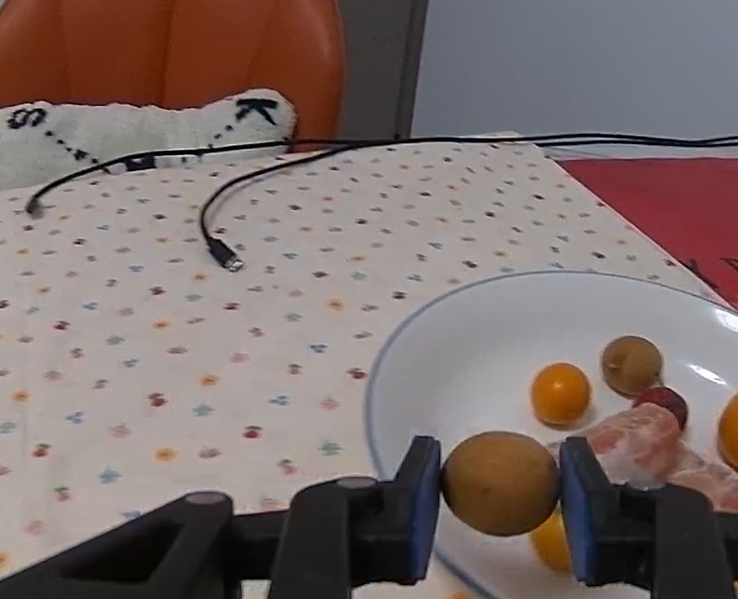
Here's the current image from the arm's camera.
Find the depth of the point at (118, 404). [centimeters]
28.1
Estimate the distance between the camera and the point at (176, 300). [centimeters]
34.9
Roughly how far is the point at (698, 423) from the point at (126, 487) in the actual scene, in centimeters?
23.9
